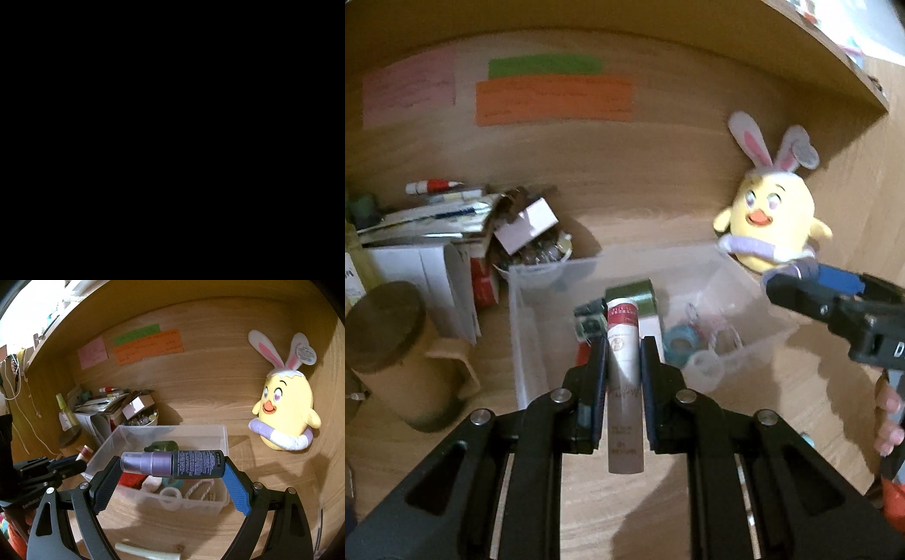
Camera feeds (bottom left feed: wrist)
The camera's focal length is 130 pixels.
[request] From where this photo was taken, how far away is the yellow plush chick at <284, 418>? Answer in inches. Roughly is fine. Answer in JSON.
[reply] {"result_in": 7}
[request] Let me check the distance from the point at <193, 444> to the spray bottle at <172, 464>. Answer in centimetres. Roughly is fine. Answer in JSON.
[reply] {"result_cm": 20}
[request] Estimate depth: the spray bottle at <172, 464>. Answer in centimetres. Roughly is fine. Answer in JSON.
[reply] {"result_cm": 10}
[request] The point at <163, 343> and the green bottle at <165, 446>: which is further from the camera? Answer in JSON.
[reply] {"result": "point at <163, 343>"}
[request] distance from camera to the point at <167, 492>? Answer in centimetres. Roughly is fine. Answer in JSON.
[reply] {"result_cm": 21}
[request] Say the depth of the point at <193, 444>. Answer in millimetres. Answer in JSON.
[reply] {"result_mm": 292}
